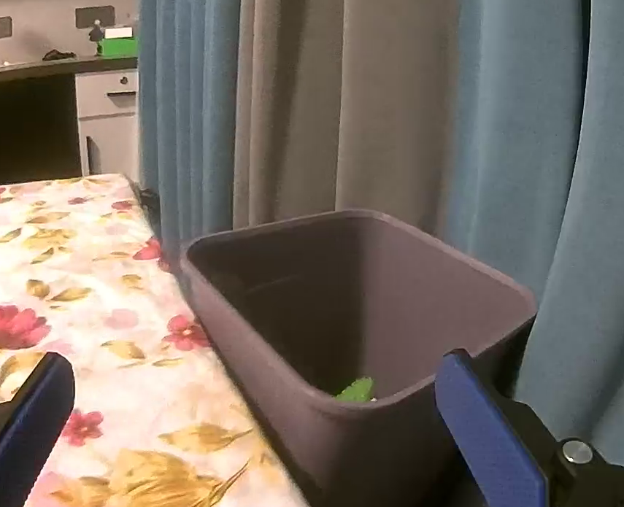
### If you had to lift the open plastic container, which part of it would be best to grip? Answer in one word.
Rim

### Of the green scrap @ 355,389 and the spot at pixel 11,168, is the latter farther from the camera? Reply YES or NO.
YES

### How far are the green scrap @ 355,389 and the bin @ 359,314 from each other? Roughly is fine. Don't use digits.
One hundred one millimetres

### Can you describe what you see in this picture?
An open, dark plastic bin with something small and green inside stands between a surface covered in floral fabric and some blue and grey-brown curtains, with a counter in the background.

### How far is the bin @ 359,314 from me, looking through this camera? Roughly is fine. Don't use digits.
Five hundred twenty-seven millimetres

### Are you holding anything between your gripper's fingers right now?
No, the gripper is empty.

